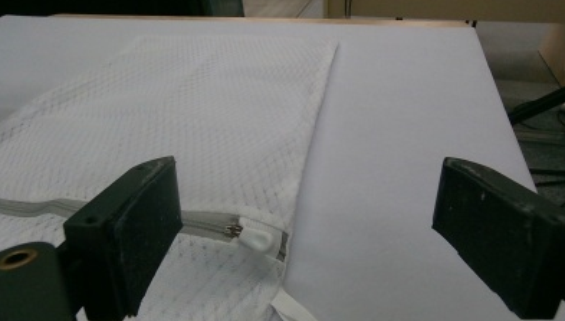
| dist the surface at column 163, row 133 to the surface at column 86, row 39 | 0.330 metres |
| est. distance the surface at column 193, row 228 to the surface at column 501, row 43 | 2.250 metres |
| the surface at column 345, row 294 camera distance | 0.154 metres |
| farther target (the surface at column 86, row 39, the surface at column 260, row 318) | The surface at column 86, row 39 |
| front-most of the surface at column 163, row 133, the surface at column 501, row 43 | The surface at column 163, row 133 |
